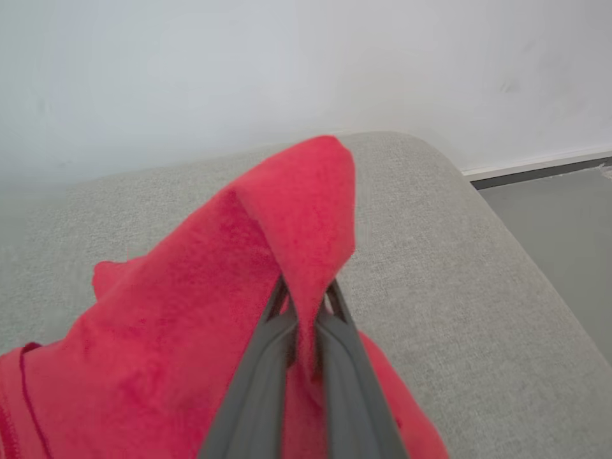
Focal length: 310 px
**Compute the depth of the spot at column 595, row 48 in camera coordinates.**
Roughly 49.7 cm

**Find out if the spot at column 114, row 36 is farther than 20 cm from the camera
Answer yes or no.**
Yes

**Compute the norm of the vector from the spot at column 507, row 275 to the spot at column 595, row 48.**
Roughly 53.6 cm

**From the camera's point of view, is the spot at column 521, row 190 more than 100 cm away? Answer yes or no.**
No

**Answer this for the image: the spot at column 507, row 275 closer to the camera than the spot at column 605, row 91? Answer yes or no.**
Yes

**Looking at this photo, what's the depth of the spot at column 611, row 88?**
Roughly 57.9 cm

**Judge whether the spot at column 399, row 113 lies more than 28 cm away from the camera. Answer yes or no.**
Yes

